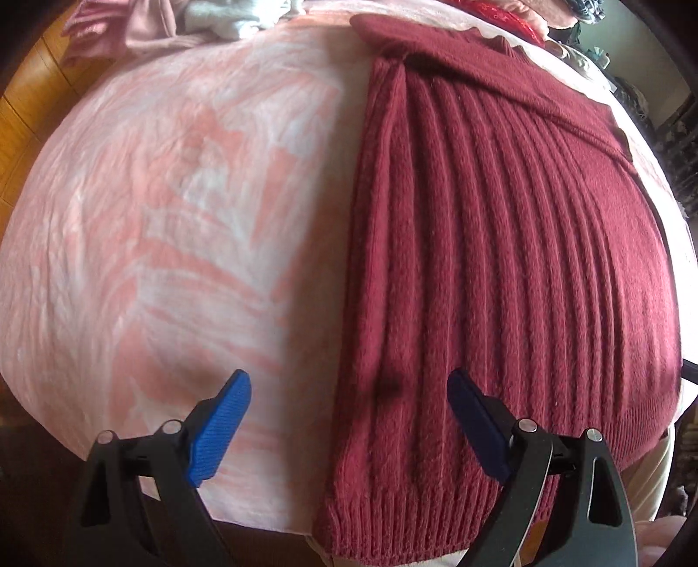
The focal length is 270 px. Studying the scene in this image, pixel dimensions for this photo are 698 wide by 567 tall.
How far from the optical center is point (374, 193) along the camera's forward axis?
13.5 centimetres

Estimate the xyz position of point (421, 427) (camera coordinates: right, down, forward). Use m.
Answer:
(0.036, 0.065, 0.119)

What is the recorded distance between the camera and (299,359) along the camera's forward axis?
133 millimetres

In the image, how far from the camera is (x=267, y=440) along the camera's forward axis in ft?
0.399

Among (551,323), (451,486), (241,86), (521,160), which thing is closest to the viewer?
(451,486)

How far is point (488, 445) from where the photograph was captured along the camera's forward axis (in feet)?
0.222

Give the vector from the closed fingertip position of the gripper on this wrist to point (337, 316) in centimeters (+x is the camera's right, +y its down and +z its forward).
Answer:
(-0.6, -2.5, 0.8)

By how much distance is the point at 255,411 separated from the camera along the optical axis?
0.409 ft

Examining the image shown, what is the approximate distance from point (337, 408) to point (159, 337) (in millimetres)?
112

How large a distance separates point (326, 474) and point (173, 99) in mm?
358

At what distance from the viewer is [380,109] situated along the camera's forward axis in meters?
0.152

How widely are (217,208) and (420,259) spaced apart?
127mm

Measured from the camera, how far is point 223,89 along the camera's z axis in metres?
0.183

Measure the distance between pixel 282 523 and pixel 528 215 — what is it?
0.252 m

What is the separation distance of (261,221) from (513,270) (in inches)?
6.08

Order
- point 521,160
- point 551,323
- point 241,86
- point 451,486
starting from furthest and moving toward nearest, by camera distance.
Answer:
1. point 241,86
2. point 521,160
3. point 551,323
4. point 451,486

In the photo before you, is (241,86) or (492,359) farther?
(241,86)

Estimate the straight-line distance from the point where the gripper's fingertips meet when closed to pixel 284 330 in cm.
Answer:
3.8

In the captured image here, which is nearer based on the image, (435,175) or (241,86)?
(435,175)

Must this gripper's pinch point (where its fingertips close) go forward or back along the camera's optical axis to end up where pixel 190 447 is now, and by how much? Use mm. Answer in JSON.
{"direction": "back", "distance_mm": 72}

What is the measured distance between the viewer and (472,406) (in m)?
0.084

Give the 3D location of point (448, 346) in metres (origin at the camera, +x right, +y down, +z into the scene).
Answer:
(0.051, 0.025, 0.129)

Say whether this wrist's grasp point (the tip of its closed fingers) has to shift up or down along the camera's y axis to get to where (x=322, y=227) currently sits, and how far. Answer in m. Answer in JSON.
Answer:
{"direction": "up", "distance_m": 0.074}

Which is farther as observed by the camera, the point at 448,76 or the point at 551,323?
the point at 448,76

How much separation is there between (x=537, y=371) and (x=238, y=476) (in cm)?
18.3

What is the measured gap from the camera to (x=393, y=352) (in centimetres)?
12.6

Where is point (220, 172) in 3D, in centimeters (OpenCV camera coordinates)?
(-8.8, -8.6, 15.6)
